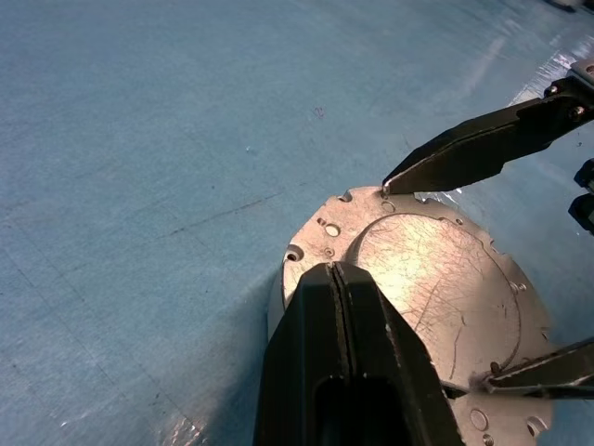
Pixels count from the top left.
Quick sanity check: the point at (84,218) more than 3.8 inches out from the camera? yep
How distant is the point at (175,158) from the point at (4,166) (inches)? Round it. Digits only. 3
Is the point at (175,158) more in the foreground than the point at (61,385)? nope
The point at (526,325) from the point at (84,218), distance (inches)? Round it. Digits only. 6
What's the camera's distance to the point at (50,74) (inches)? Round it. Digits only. 7
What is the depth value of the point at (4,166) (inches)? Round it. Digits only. 6
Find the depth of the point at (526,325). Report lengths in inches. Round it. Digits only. 4
